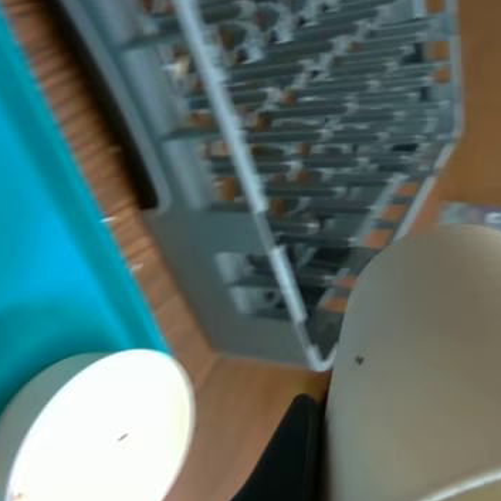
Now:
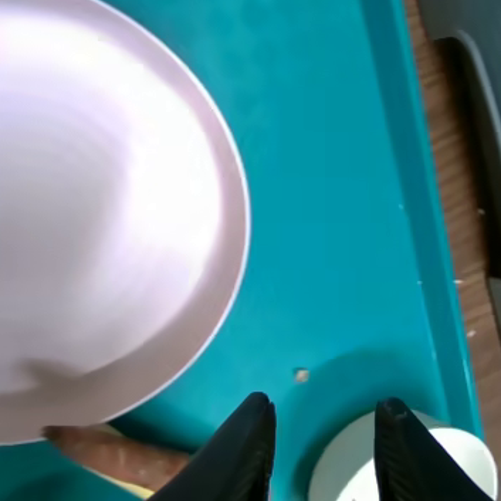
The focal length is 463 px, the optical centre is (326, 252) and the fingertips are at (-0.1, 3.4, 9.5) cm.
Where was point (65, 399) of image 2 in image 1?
out of view
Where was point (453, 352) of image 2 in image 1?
[119, 286]
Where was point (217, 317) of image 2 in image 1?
out of view
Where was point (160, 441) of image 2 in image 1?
out of view
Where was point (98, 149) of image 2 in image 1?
out of view
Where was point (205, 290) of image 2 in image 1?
out of view
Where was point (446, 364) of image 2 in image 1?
[116, 298]
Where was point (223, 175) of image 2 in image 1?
out of view
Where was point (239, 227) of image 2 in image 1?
out of view
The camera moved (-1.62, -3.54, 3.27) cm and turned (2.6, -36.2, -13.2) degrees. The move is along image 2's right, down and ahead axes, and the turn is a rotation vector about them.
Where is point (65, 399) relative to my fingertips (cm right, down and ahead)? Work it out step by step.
Same point in image 1: out of view, so can't triangulate
Depth: about 20.8 cm
Right of the camera = (x - centre x) * depth / focal length = (65 - 326) * 20.8 / 463 = -11.7 cm
Down from the camera = (y - centre y) * depth / focal length = (399 - 252) * 20.8 / 463 = 6.6 cm
From the fingertips = (right, down, depth) - fingertips = (-11.7, 6.6, 20.8) - (-0.1, 3.4, 9.5) = (-11.6, 3.2, 11.3) cm
Between the fingers? no
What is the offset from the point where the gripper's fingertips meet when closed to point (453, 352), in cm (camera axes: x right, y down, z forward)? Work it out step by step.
Same point in image 1: (119, 286)
Lens distortion: small
Corrected for the turn = (119, 286) rotated by (-2.6, 36.2, 13.2) degrees = (418, 293)
Shift in y = 293 - 352 = -59 px
Pixels from centre = 293 - 252 = 41 px
Depth = (focal length * move down - pixels from centre * move ahead) / shift = (463 * (-3.54) - 41 * 3.27) / (-59) = (-1639.02 - 134.07) / (-59) = -1773.09 / (-59) = 30.1 cm
Right of the camera = (x - centre x) * depth / focal length = (453 - 326) * 30.1 / 463 = 8.3 cm
Down from the camera = (y - centre y) * depth / focal length = (352 - 252) * 30.1 / 463 = 6.5 cm
From the fingertips = (right, down, depth) - fingertips = (8.3, 6.5, 30.1) - (-0.1, 3.4, 9.5) = (8.4, 3.1, 20.6) cm
Between the fingers? no
